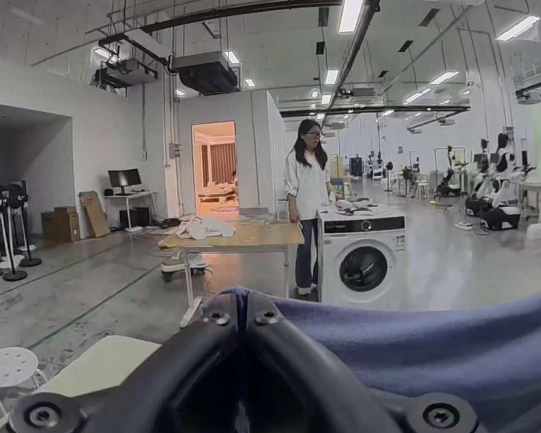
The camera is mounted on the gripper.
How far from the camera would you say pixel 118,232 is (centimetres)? From where the picture was taken, pixel 118,232 is about 530.8 centimetres away.
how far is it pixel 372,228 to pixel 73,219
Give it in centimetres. The Euclidean distance from pixel 372,228 to pixel 73,219 measures 494.3 centimetres.
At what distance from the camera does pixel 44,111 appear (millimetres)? In this image, the depth of pixel 44,111 is roughly 3586 millimetres.
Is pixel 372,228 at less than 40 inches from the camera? No
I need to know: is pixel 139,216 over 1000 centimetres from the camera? No
